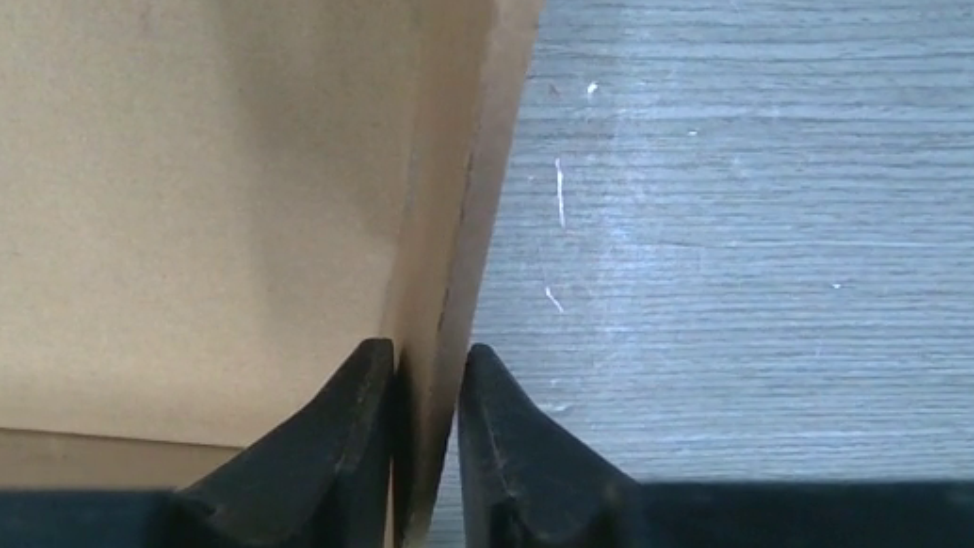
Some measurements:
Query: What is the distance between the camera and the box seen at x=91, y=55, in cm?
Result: Estimated at 16.9 cm.
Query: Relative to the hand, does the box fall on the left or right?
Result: Left, that's it.
